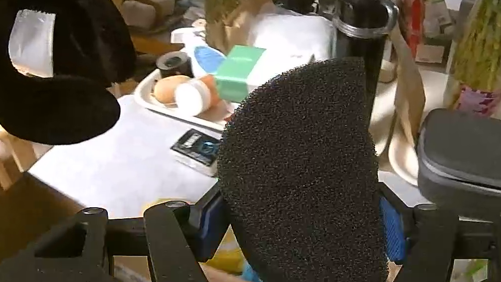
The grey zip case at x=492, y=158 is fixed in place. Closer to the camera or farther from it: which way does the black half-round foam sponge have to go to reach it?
farther
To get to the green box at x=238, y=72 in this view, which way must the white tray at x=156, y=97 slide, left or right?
right
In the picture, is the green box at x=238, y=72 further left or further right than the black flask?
left
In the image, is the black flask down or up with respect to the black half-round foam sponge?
up
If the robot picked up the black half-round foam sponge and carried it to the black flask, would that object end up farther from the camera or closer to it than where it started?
farther
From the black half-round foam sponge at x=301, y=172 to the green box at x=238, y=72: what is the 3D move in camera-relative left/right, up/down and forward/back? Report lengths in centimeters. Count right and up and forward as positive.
[-9.3, +6.0, +44.5]
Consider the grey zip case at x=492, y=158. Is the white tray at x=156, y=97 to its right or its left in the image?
left
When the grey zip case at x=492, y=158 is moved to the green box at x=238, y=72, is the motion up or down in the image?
up
